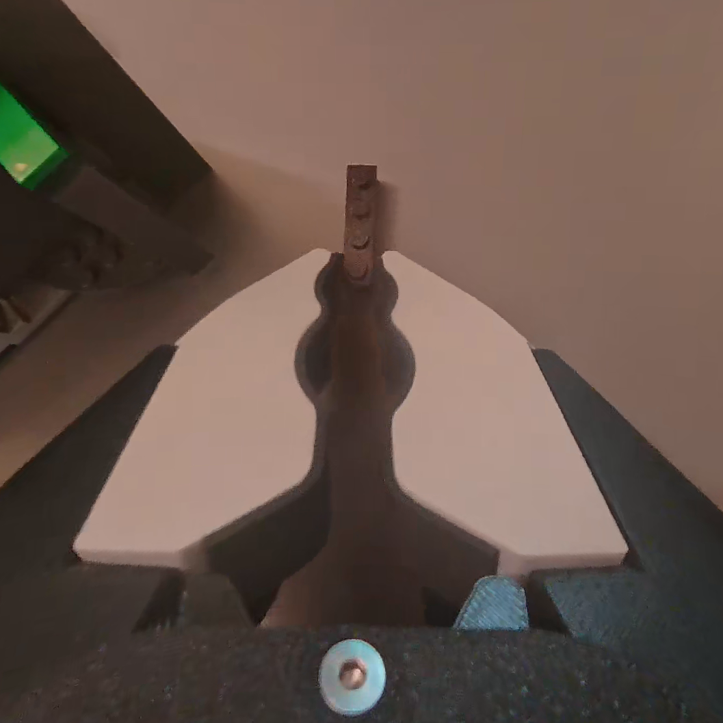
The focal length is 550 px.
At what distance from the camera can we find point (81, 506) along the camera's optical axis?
0.070 m

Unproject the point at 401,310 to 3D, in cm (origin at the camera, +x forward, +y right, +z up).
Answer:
(10.3, 0.8, 1.1)

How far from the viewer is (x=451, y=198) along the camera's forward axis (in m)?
0.145

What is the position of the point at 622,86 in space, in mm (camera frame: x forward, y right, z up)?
(142, 71, 77)

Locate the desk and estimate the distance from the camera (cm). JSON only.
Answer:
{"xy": [558, 102], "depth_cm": 14.3}

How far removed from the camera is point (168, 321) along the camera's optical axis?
15.2 cm

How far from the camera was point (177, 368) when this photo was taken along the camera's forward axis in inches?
3.53

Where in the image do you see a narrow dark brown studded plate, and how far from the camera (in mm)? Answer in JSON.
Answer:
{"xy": [360, 217], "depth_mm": 139}

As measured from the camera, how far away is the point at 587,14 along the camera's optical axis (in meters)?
0.143

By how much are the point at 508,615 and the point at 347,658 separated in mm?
18

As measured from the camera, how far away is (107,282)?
14.4 centimetres

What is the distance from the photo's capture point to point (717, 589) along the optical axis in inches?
2.53

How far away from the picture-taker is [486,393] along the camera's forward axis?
88mm
